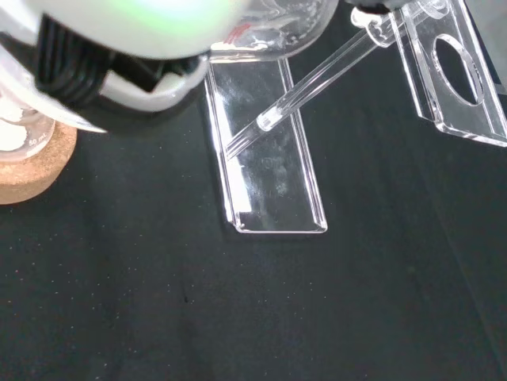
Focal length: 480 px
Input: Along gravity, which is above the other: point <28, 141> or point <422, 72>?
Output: point <422, 72>
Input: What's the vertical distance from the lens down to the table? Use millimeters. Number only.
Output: 287
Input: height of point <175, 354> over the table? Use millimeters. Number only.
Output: 0
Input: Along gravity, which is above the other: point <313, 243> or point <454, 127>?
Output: point <454, 127>
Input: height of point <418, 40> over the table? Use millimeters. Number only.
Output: 176
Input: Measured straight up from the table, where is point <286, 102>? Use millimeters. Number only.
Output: 45
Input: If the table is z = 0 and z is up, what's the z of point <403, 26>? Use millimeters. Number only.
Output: 172
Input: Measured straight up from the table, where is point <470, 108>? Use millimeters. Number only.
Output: 175
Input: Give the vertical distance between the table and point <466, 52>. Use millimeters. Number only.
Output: 174
